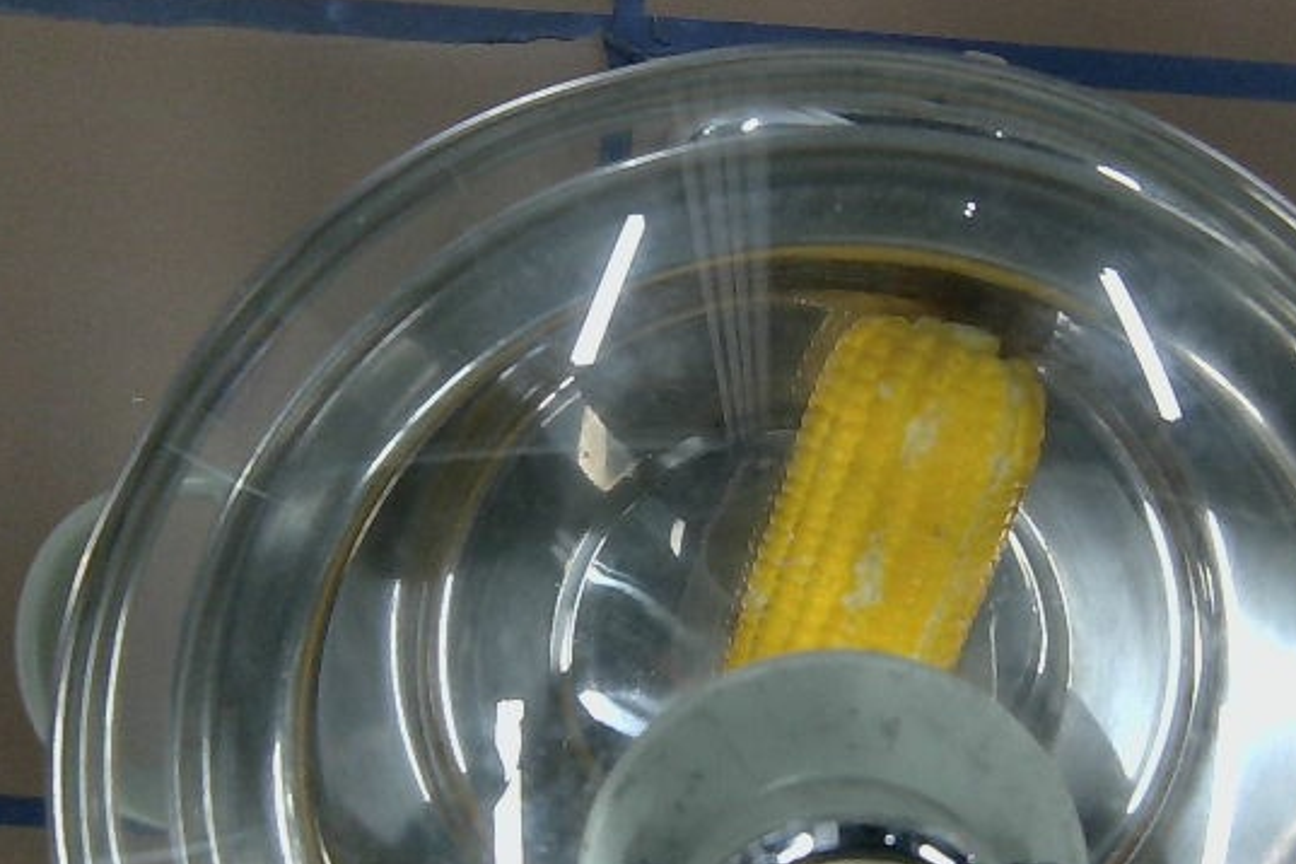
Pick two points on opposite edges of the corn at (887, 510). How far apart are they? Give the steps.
Physical span ≈ 4.9 cm
Opposite edges: (784, 474), (1000, 550)
Span in pixels = √((1000 - 784)² + (550 - 474)²) = 229 px
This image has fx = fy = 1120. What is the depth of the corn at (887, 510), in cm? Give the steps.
Distance from the camera = focal length × physical span / span in pixels = 1120 × 4.9 / 229 = 24.0 cm
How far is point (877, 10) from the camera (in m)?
0.299
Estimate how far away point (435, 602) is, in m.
0.249
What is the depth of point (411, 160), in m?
0.177
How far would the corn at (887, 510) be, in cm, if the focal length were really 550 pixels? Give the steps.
Distance from the camera = focal length × physical span / span in pixels = 550 × 4.9 / 229 = 11.8 cm
